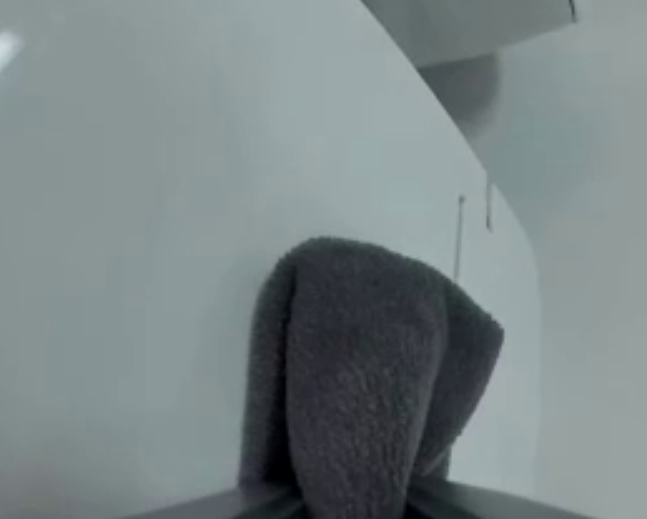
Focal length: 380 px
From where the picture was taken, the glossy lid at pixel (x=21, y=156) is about 0.07m away.
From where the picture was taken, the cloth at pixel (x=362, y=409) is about 0.09m away.
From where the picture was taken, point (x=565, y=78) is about 0.64m away.
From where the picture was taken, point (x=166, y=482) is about 0.08m away.
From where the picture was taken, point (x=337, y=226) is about 0.14m away.
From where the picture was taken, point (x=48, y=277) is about 0.07m away.
